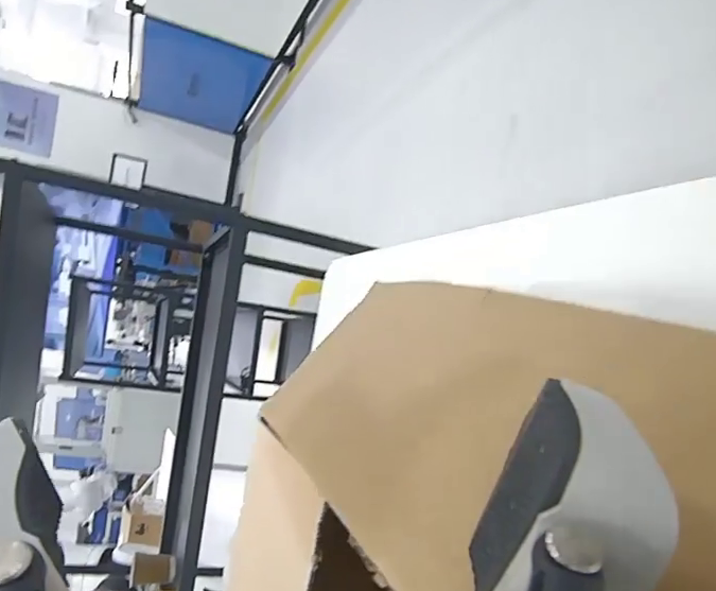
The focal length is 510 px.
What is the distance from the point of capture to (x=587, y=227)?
0.34m

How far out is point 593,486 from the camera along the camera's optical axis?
0.08 m

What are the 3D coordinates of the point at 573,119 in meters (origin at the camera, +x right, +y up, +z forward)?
(0.508, 0.410, 1.322)

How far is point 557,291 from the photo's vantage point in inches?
13.82

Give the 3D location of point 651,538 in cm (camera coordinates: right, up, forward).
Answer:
(4.3, -3.6, 7.5)

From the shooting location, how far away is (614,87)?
1.24 metres

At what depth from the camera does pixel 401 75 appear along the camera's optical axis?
223.5 centimetres

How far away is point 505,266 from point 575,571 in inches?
13.66

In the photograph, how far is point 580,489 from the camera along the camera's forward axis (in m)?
0.08

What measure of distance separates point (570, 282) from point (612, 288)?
0.03 m

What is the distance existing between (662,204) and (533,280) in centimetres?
9.9

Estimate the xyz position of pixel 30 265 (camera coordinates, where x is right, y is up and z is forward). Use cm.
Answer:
(-53.6, 4.7, 79.0)

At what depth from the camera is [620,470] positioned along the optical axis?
79 mm

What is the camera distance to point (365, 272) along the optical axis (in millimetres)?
636

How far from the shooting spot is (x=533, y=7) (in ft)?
5.08
